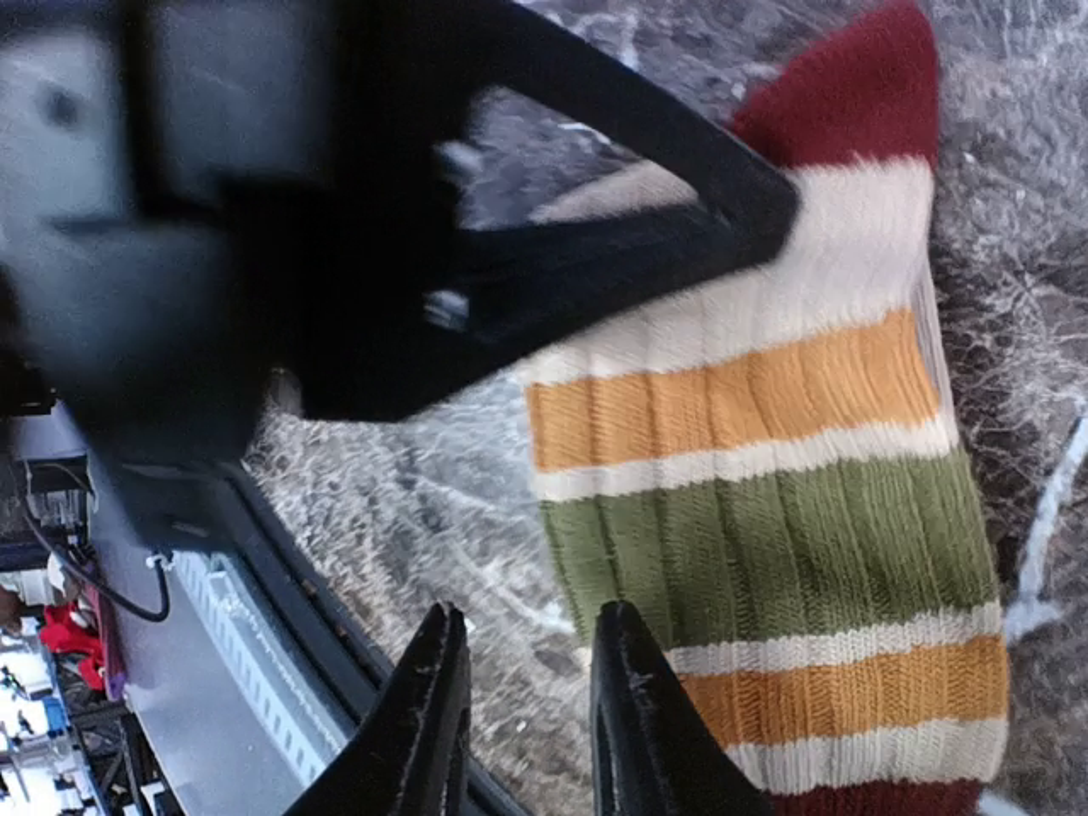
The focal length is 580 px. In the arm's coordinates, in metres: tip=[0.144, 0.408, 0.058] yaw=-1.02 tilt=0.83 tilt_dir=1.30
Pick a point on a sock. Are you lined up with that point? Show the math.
Sock: at (765, 510)
Spot straight below the gripper: (668, 546)
Error right in the picture ≈ 0.020 m
Error up in the picture ≈ 0.010 m
Picture right, in the arm's axes = (cos(yaw), sin(yaw)) = (cos(-1.02), sin(-1.02)) = (0.523, -0.852)
Picture up, in the arm's axes = (-sin(yaw), cos(yaw)) = (0.852, 0.523)
Move = error right × picture right + error up × picture up = 0.020 × (0.523, -0.852) + 0.010 × (0.852, 0.523) = (0.019, -0.012) m
Goal = tip + move = (0.144, 0.408) + (0.019, -0.012) = (0.163, 0.396) m
Length of the move = √(0.019² + (-0.012)²) = 0.022 m
Lined up (within 0.02 m)? 0.022 ≥ 0.02, so no
